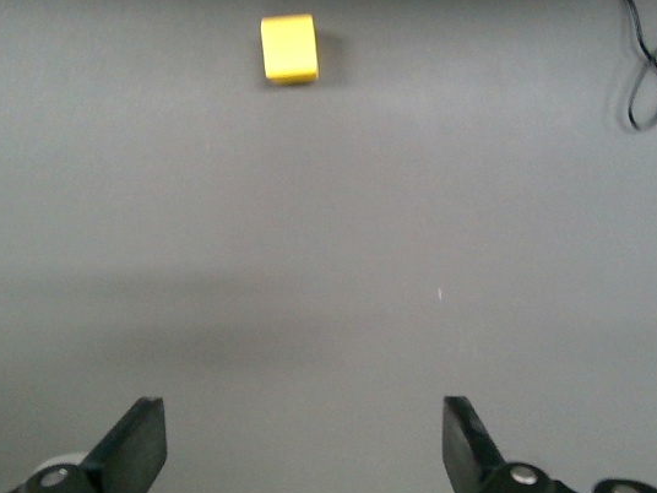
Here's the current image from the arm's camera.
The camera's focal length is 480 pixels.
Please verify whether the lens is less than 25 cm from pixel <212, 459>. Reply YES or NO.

NO

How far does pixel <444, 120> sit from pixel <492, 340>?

26.2 cm

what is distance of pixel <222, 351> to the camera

57.0 cm

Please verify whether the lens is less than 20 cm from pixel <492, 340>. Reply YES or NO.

NO

